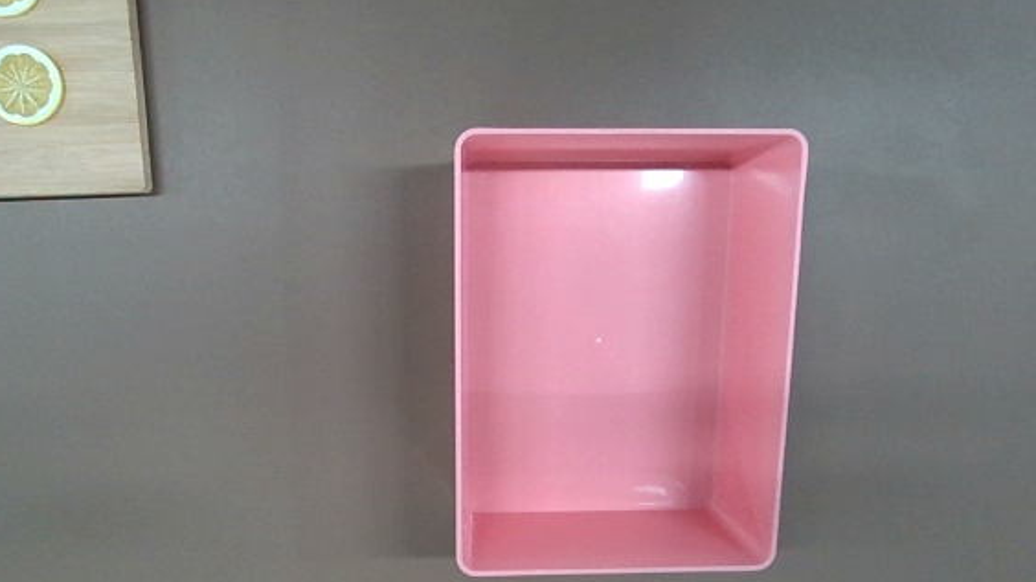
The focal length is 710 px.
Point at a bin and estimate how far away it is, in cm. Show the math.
Pixel: (623, 355)
Edge pixels: (456, 352), (792, 352)
Apparent span = 792 − 456 = 336 px
True span ≈ 25.8 cm
Distance = focal length × true span / apparent span = 710 × 25.8 / 336 = 54.5 cm
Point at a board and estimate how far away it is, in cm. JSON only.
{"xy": [96, 129], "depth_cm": 54.9}
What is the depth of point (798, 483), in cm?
62.6
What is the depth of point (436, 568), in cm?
63.4
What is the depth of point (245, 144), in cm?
56.5
